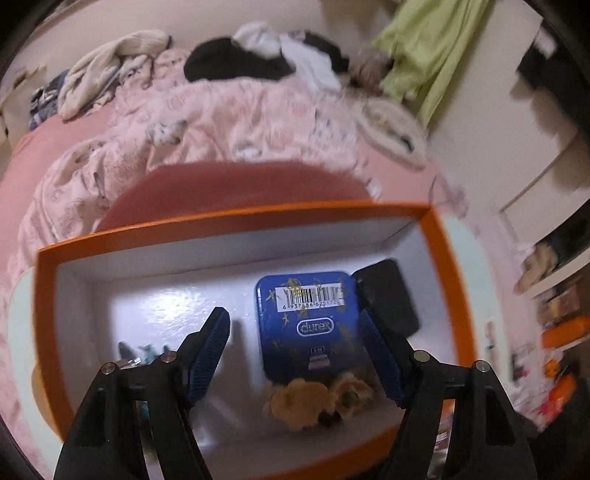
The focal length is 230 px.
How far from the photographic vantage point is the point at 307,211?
0.108 m

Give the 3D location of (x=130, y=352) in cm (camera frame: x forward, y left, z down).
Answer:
(10.8, 10.7, 6.6)

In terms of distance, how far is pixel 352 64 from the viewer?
74.8 cm

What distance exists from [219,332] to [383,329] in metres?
0.072

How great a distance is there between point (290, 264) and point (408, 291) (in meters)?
0.085

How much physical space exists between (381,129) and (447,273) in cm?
69.1

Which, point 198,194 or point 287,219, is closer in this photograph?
point 287,219

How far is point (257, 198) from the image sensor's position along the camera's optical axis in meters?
0.197

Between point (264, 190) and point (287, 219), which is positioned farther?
point (264, 190)

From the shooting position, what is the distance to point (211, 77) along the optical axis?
1.818 ft

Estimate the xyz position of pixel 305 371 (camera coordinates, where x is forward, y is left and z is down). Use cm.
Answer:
(11.4, -0.6, 6.6)

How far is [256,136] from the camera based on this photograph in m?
0.354

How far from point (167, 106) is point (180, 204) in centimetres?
26.3

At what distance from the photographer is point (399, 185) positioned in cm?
57.0

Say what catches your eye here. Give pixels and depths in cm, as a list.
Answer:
- blue tin [305, 325]: 12.3 cm
- orange box [236, 221]: 10.1 cm

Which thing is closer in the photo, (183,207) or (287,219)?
(287,219)

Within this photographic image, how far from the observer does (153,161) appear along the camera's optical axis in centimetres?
30.0

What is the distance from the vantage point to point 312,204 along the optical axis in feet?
0.348
